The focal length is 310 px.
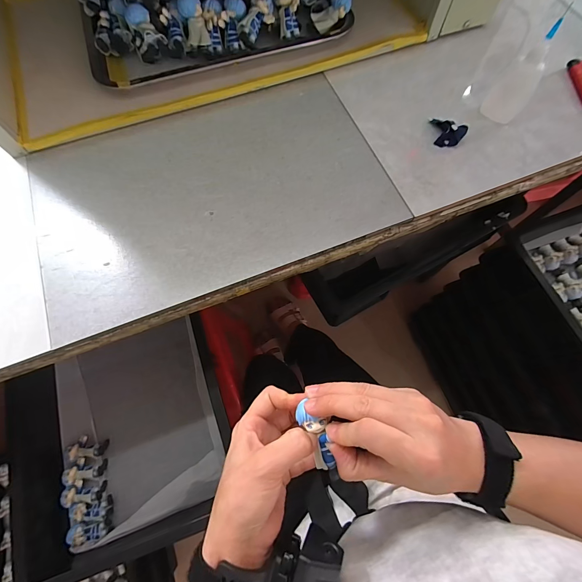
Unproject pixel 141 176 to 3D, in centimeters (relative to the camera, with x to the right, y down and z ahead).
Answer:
(-18.0, -13.8, 37.6)

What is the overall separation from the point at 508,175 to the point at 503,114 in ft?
0.283

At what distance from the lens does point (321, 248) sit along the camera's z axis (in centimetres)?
34.0

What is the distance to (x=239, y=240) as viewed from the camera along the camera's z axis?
13.52 inches

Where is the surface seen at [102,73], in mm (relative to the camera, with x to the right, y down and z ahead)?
(-240, -277, 399)

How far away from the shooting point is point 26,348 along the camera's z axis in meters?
0.304

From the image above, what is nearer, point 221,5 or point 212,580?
point 212,580

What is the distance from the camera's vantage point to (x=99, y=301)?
32.0cm

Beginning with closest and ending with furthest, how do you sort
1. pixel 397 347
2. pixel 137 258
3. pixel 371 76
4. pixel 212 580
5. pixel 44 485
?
pixel 212 580
pixel 137 258
pixel 371 76
pixel 44 485
pixel 397 347

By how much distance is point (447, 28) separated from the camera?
44.5cm

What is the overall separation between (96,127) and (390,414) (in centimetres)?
46.5

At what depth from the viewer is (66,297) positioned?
1.054 feet

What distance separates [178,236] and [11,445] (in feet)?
1.408

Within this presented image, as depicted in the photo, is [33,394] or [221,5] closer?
[221,5]

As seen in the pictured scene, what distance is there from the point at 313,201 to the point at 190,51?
0.261m

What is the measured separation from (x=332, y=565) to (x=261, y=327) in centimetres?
83.7

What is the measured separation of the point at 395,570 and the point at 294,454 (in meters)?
0.119

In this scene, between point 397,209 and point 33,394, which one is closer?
point 397,209

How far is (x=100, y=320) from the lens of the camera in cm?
31.4

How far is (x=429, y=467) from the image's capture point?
191 millimetres

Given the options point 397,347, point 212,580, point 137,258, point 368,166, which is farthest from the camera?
point 397,347

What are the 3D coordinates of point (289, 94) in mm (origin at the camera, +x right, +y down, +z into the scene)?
(-1, -265, 422)

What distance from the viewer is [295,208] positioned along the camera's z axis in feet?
1.180
